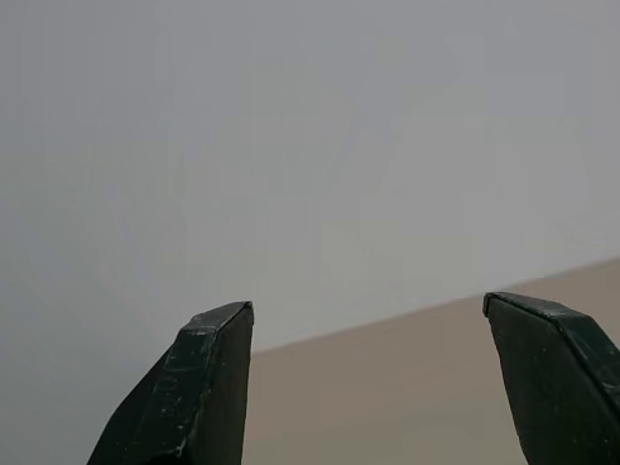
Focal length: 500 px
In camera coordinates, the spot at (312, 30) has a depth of 57.4 centimetres.
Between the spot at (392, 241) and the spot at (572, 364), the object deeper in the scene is the spot at (392, 241).
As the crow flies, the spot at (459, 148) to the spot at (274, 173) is 22.4 centimetres.
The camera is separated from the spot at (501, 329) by 9.8 centimetres.
